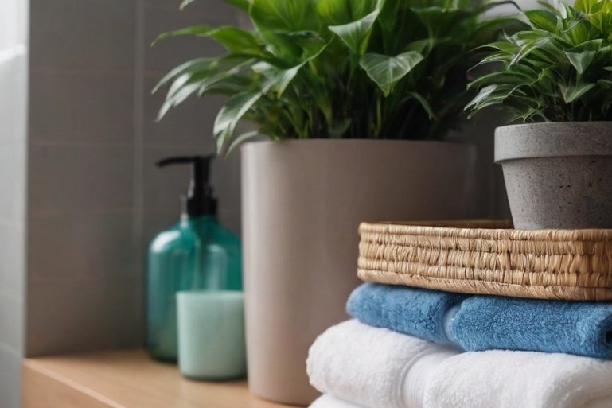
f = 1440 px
Am I right that point (126, 320) is closer to the camera than the blue folded towel at (563, 322), or not?
A: No
B: Yes
A
depth from camera for the seagrass tray
A: 0.338 meters
B: 0.945 meters
C: 0.565 meters
B
Please tell me the depth of the large ceramic planter at (325, 235) as seen from the camera.
A: 0.287 meters
B: 0.594 meters
C: 0.139 meters
D: 1.230 meters
D
Tell me the distance from the viewpoint to the folded white towel at (535, 387).
A: 0.903 meters
B: 2.121 meters
C: 1.384 meters
A
